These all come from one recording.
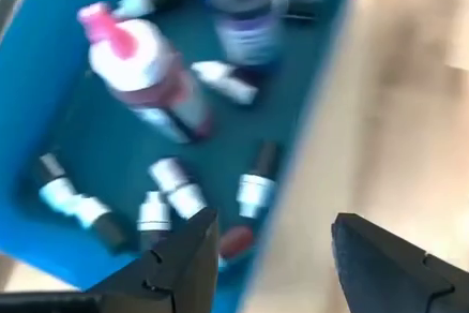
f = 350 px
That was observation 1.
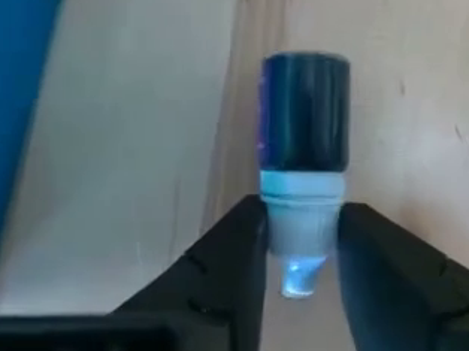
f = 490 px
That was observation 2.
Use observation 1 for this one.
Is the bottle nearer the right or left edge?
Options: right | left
left
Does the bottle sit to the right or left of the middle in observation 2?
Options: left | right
right
